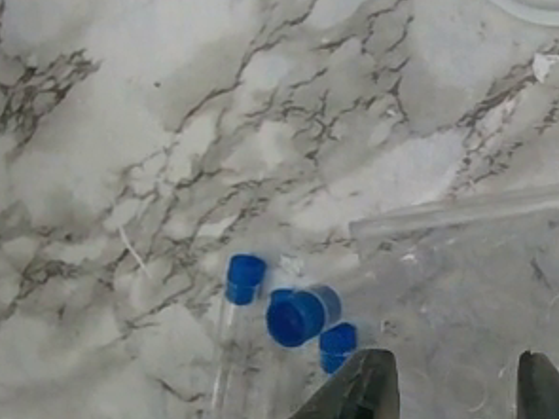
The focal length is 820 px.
Input: What's the distance from my viewpoint to the spot at (450, 393)? Report lengths in inches. No need to be exact. Tell me briefly.
Output: 11 inches.
Input: camera to the spot at (357, 59) distance pls
Report lengths in inches. No need to be exact. Tell me briefly.
Output: I'd say 11 inches.
Input: Using depth, how far is the spot at (450, 393) from the spot at (357, 59)? Report lengths in inches. No need to be exact. Tell me briefly.
Output: Around 5 inches, point to point.
Input: Between the spot at (360, 124) and the spot at (241, 120), what's the distance? Report lengths in inches. No need to be exact. Tell me briefly.
Output: Roughly 2 inches in a straight line.
Input: What's the distance from my viewpoint to the spot at (67, 334)? Report lengths in inches. No need to be exact. Tell me briefly.
Output: Close to 16 inches.
Input: Checking: how far is the spot at (360, 124) from my camera right now? Report lengths in inches. No need to be exact. Tell me briefly.
Output: It's roughly 11 inches from the lens.
Input: Compute the norm of the vector from the spot at (156, 76) to the spot at (258, 383). Report lengths in inches. No need to be exact. Tell me briefly.
Output: roughly 5 inches
Input: Tell me the distance from the viewpoint to the spot at (258, 383). Report lengths in inches. No need to be exact. Tell me briefly.
Output: Its depth is about 13 inches.
